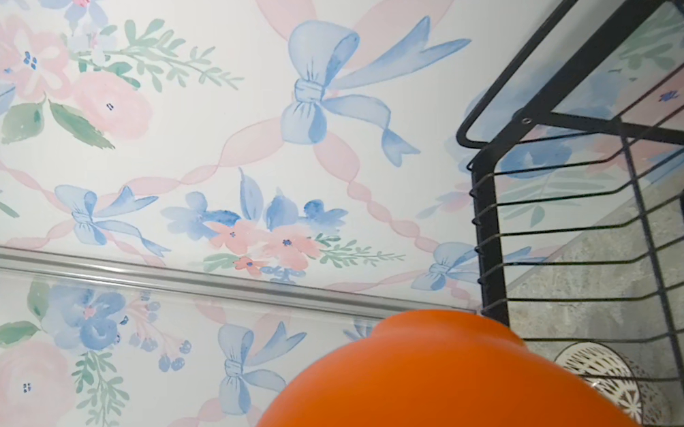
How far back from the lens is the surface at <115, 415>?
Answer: Approx. 61.1 cm.
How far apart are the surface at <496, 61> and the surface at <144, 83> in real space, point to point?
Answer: Approx. 33.4 cm.
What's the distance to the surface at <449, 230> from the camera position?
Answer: Approx. 68.8 cm.
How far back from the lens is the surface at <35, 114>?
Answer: Approx. 47.0 cm.
